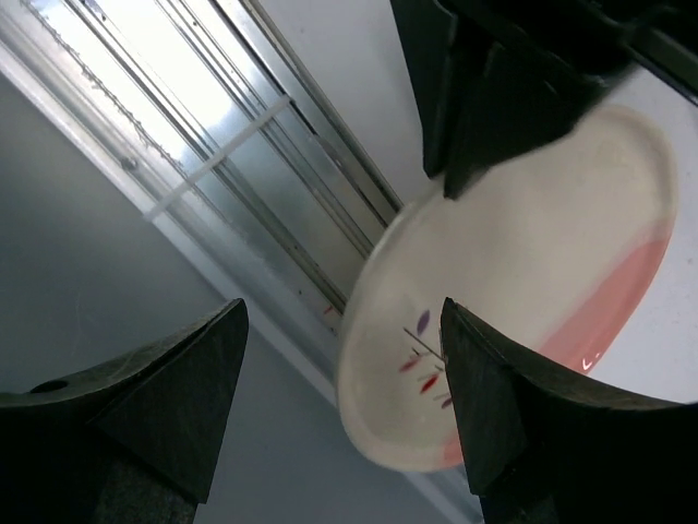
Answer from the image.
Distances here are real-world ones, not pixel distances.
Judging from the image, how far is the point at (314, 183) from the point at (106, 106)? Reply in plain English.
The point at (314, 183) and the point at (106, 106) are 10.0 centimetres apart.
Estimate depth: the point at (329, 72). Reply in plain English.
The point at (329, 72) sits 20.8 centimetres from the camera.
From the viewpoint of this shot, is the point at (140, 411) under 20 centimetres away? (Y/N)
Y
